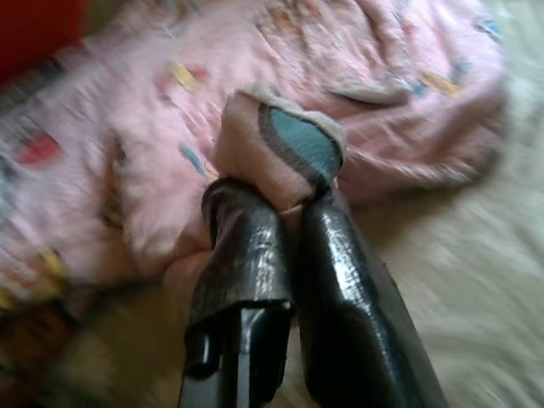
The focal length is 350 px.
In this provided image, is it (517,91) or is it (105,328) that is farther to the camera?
(517,91)

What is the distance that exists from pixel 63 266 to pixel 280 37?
0.654 meters

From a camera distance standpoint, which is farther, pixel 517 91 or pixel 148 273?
pixel 517 91

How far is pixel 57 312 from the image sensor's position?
351mm

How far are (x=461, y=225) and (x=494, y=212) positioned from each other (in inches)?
1.91

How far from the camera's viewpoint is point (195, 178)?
1.293 ft

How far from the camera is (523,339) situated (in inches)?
12.15

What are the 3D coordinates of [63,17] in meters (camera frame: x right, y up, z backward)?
(-0.446, 0.400, -0.734)

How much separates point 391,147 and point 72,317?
0.427 meters

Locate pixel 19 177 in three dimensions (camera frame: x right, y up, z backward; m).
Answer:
(-0.376, 0.036, -0.510)

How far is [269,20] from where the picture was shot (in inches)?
33.03

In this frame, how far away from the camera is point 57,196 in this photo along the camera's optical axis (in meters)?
0.478

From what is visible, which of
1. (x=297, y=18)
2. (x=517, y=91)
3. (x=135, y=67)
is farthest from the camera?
(x=297, y=18)

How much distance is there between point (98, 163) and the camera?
0.516 m

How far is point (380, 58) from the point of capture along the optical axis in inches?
25.42

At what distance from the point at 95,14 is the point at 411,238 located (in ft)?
2.988

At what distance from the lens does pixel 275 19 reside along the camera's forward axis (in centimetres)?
83.7

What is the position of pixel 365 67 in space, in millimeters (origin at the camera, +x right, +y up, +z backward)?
(180, 248, -624)

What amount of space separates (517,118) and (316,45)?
0.399 meters

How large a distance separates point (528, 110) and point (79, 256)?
663mm

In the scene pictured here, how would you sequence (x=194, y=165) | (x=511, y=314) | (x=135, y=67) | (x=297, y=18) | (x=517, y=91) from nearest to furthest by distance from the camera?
(x=511, y=314) → (x=194, y=165) → (x=517, y=91) → (x=135, y=67) → (x=297, y=18)

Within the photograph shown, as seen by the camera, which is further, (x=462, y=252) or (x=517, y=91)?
(x=517, y=91)

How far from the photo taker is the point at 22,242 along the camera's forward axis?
425 millimetres
